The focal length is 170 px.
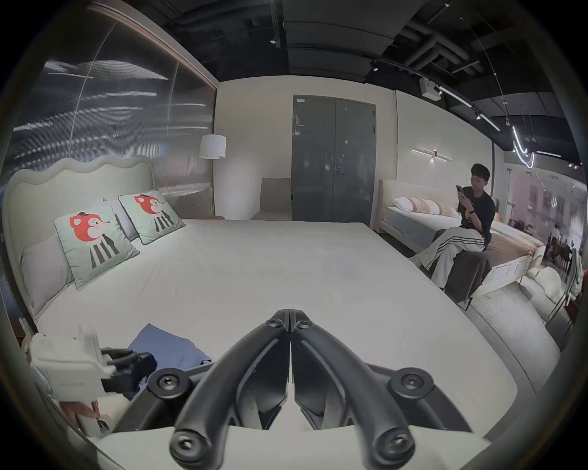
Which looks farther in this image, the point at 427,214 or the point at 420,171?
the point at 420,171

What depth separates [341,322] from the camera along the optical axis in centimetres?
40.1

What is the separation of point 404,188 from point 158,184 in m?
3.55

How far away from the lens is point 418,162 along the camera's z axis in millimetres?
2554

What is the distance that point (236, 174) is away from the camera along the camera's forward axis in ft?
8.85

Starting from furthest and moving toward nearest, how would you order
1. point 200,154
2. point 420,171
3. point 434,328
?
point 420,171 > point 200,154 > point 434,328

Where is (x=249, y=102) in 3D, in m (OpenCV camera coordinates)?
(-0.757, -2.261, 2.330)

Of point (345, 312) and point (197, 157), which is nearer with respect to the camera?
point (345, 312)

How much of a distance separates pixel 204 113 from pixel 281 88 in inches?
52.95

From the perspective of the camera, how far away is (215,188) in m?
2.75

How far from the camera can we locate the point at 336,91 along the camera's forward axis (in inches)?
88.54

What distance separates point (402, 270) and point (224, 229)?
3.535ft

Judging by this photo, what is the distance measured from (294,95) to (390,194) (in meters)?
2.33

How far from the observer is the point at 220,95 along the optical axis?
2.26 metres

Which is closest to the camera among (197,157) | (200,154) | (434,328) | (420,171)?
(434,328)

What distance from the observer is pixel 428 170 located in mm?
2587

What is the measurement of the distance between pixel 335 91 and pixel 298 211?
2.27 meters

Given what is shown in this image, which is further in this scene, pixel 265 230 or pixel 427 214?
pixel 427 214

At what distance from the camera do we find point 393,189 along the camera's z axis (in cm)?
257.0

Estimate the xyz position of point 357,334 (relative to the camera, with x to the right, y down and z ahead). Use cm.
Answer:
(15.2, 23.8, 35.9)

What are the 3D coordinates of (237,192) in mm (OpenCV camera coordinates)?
(-962, -741, 2786)

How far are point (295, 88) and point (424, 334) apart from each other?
337.3 cm

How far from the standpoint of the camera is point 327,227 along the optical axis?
4.027ft
